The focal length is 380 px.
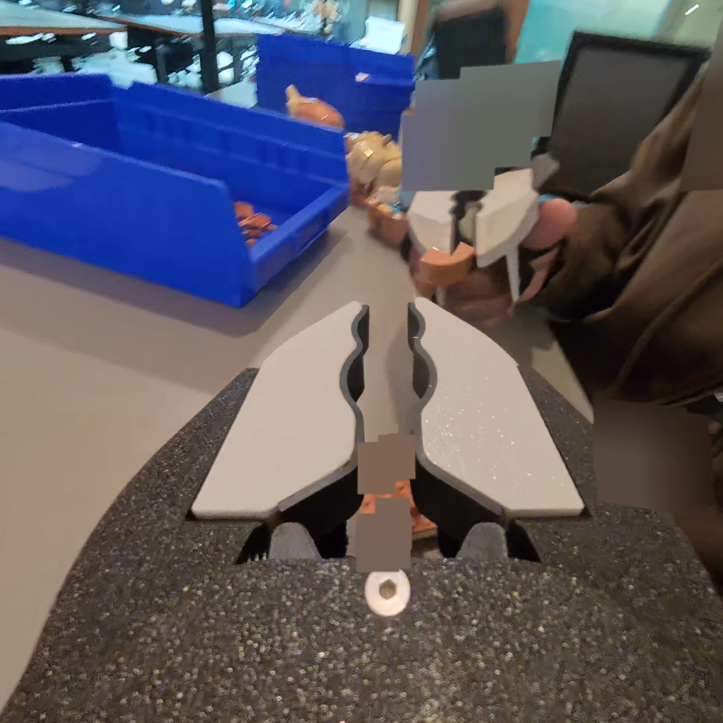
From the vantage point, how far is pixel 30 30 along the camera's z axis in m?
1.824

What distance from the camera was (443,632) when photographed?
4.8 cm

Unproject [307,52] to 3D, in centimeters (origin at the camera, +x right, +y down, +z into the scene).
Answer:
(-10.4, -62.5, 72.7)

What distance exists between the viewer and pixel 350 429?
0.262 ft

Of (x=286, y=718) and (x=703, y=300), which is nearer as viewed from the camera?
(x=286, y=718)

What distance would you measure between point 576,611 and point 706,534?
9.55 inches

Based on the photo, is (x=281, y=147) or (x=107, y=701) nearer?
(x=107, y=701)

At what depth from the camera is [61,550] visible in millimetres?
178

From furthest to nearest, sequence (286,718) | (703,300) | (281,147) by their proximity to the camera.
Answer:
(281,147), (703,300), (286,718)

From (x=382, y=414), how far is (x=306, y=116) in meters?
0.456

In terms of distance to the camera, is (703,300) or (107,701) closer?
(107,701)

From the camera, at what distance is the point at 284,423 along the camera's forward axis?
0.270ft

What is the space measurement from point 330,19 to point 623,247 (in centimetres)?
591.5

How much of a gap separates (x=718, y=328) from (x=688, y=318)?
0.019 m

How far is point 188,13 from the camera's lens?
172.52 inches

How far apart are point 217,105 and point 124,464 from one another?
0.384 m

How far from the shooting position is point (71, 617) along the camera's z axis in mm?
57

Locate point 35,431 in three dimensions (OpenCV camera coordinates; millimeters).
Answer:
(-167, 35, 217)

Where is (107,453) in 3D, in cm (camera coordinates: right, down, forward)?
(-12.8, 4.6, 21.2)

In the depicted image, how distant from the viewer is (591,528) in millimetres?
60

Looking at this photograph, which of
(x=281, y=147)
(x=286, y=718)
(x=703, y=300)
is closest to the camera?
(x=286, y=718)

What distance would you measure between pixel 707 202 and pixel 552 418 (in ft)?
0.915

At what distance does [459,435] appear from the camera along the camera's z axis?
0.076 m
